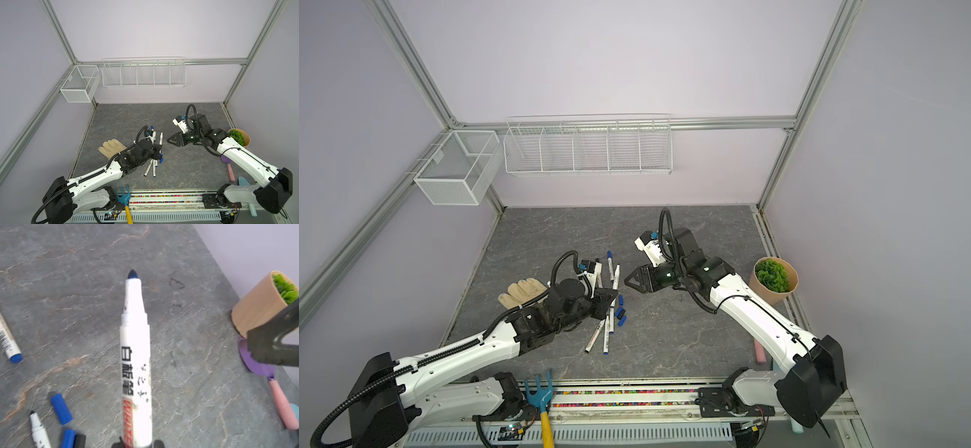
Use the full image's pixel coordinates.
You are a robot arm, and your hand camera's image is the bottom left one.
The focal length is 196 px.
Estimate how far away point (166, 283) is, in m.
0.452
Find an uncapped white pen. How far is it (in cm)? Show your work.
Pixel: (135, 382)
Edges: (122, 395), (151, 394)
Size in pixels = sqrt((151 - 122)**2 + (395 - 394)**2) = 29 px
Real size ~ 1.3 cm
Depth = focal length * real size / size in pixels = 196 * 1.3 / 29 = 8.8 cm
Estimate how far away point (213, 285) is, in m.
0.542
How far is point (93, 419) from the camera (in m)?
0.257
